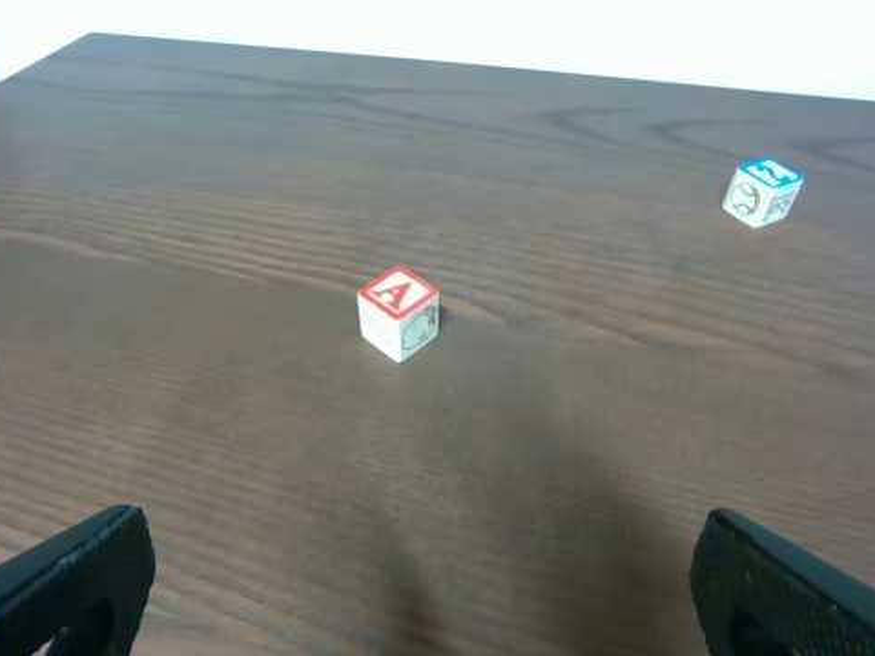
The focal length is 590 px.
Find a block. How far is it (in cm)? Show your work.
Position in the image: (400, 297)
Edge pixels: (371, 284), (429, 342)
Apparent span = √((429 - 371)² + (342 - 284)²) = 82 px
Actual span ≈ 4.2 cm
Distance from the camera = focal length × actual span / apparent span = 590 × 4.2 / 82 = 30.2 cm
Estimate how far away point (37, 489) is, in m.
0.251
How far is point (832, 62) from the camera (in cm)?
51.1
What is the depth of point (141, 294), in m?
0.338
